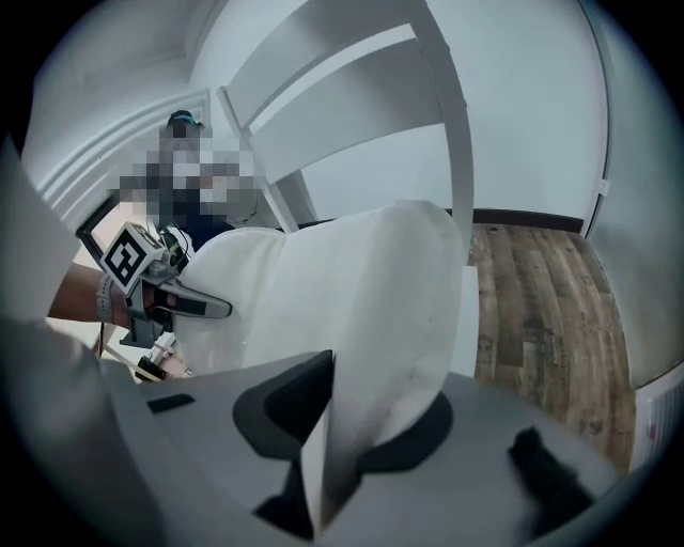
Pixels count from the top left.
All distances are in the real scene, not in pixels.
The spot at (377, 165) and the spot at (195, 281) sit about 118.6 centimetres from each other.
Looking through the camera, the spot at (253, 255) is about 21.3 centimetres away.
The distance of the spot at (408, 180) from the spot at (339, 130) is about 99.8 centimetres.
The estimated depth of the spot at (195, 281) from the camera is 18.5 centimetres.
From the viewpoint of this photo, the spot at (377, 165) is 98.0 centimetres away.
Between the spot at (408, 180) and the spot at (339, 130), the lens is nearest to the spot at (339, 130).
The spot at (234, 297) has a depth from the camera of 20.8 centimetres.
